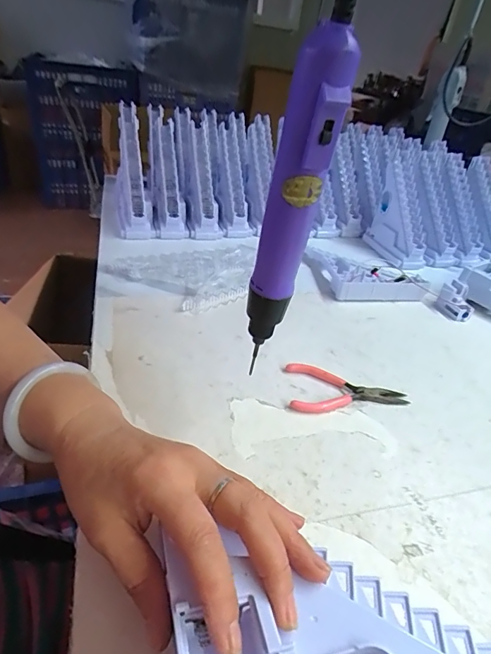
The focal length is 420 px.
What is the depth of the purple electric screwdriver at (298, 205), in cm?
27.3
